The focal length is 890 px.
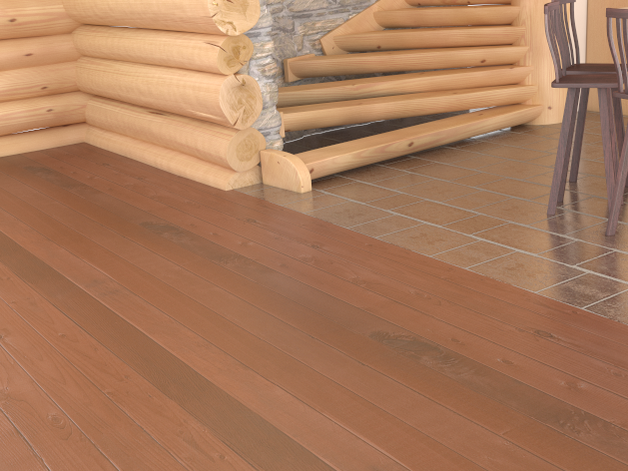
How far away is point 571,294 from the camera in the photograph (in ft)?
14.6

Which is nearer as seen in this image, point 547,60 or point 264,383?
point 264,383

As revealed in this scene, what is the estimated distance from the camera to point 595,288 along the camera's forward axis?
14.7 ft

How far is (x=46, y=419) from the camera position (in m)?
3.61

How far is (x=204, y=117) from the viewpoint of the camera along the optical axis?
7139mm

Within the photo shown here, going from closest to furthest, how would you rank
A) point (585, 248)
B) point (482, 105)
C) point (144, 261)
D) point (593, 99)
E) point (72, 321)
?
point (72, 321) < point (585, 248) < point (144, 261) < point (482, 105) < point (593, 99)

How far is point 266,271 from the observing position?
5117mm

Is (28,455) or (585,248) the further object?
(585,248)

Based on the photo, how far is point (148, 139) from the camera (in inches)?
323

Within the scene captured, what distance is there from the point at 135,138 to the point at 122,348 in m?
4.61

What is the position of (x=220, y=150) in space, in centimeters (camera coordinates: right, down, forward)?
(-73, -66, 698)

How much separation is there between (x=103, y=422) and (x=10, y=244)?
111 inches

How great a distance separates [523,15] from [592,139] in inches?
56.5

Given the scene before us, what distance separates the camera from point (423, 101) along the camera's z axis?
793 cm

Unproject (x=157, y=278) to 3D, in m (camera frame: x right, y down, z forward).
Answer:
(-0.90, 0.25, 5.14)

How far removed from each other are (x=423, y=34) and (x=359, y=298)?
4662 millimetres

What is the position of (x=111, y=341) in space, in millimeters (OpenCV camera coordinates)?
(-983, 518, 4320)

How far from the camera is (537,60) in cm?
844

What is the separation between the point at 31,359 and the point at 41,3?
5.64m

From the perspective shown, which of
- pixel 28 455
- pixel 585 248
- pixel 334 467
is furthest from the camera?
pixel 585 248

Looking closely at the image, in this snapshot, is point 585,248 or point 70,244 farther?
point 70,244

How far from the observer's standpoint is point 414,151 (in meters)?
7.63

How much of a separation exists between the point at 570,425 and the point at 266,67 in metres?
4.46
